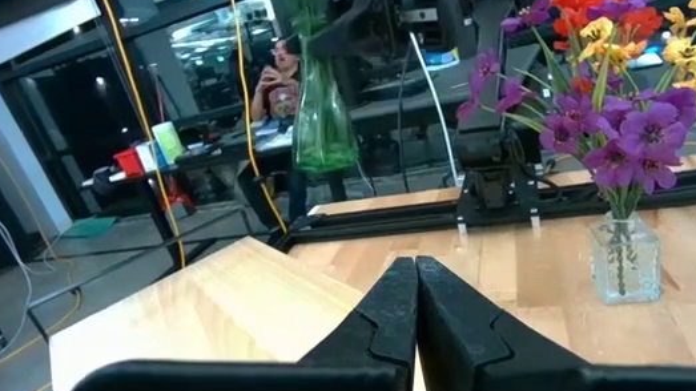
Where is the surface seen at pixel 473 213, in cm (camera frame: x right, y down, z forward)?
(19.5, 2.8, 66.3)

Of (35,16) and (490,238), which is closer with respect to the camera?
(490,238)

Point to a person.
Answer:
(280, 84)

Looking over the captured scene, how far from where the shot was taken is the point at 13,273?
151.50 inches

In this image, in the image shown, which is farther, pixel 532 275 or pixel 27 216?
pixel 27 216

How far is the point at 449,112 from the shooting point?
3.161ft

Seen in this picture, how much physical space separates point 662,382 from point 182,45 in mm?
4133

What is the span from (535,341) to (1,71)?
196.69 inches

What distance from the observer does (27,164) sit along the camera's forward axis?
411.2cm

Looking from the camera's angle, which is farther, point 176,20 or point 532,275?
point 176,20

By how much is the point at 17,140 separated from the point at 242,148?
10.396 feet

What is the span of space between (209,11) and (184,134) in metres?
1.55

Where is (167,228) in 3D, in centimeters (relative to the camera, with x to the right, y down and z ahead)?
(-126.1, 23.0, 304.6)

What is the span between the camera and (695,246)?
474 millimetres

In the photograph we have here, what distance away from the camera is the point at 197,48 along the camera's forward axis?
368.4cm

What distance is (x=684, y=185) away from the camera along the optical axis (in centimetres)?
57.5

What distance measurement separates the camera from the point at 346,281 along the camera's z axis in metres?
0.62

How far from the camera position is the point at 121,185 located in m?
2.49
